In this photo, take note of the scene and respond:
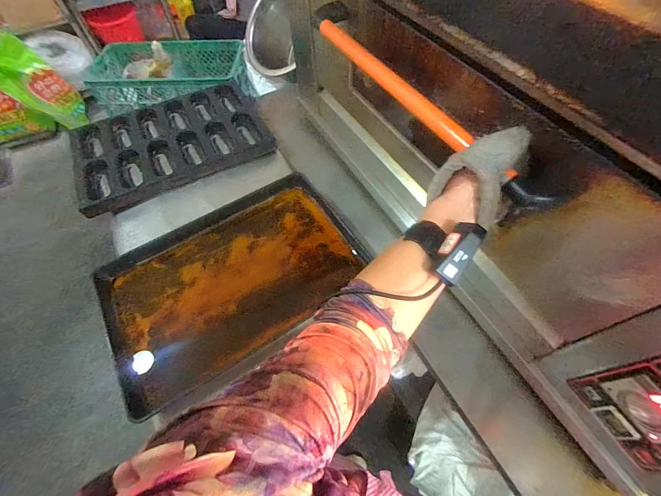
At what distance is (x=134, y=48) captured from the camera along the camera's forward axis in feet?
5.283

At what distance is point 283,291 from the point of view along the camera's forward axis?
809 mm

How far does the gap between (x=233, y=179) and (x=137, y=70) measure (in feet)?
3.427

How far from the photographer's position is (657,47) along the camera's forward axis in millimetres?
269

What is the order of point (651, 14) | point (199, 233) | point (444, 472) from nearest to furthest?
point (651, 14) → point (199, 233) → point (444, 472)

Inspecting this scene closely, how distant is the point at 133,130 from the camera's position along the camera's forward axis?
1108mm

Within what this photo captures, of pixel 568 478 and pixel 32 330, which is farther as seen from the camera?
pixel 32 330

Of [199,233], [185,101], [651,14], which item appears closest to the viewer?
[651,14]

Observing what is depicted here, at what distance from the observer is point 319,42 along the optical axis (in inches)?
35.38

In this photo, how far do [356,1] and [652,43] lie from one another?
55.9 cm

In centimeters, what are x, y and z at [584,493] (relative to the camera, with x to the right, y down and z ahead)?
(48.6, 46.9, 60.0)

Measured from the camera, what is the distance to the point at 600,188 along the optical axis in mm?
387

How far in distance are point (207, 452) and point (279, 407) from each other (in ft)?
0.189

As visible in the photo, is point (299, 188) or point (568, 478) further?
point (299, 188)

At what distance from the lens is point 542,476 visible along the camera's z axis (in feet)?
1.986

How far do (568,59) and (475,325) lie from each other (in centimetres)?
58.0

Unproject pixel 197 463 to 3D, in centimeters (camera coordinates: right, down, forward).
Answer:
(-7.6, 12.3, 17.9)

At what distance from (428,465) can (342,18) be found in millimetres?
1289

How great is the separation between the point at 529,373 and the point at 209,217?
34.43 inches

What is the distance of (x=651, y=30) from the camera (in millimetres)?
267

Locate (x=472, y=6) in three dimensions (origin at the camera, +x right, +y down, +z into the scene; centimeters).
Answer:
(18.2, -30.9, 40.2)

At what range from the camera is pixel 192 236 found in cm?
87.1

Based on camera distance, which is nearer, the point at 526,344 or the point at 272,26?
the point at 526,344
